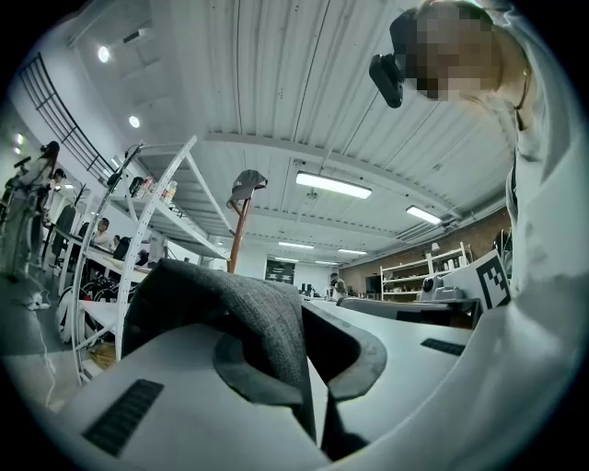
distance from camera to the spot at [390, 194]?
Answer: The spot at [390, 194] sits about 94.5in away.
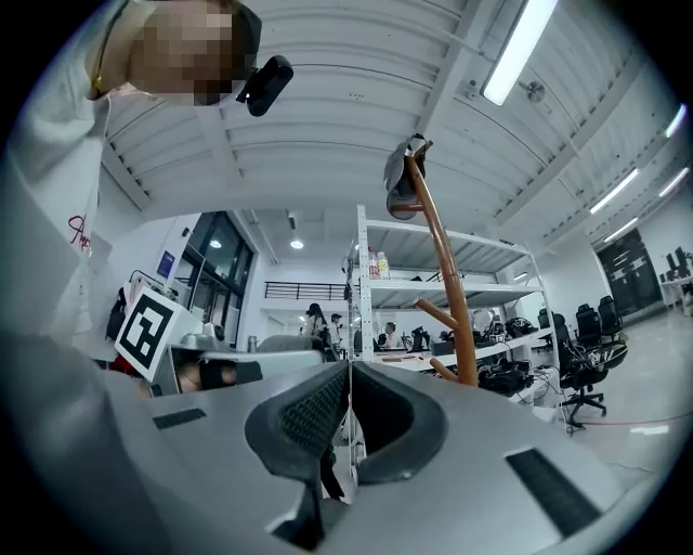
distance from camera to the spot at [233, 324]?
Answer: The spot at [233, 324] sits about 190.3in away.
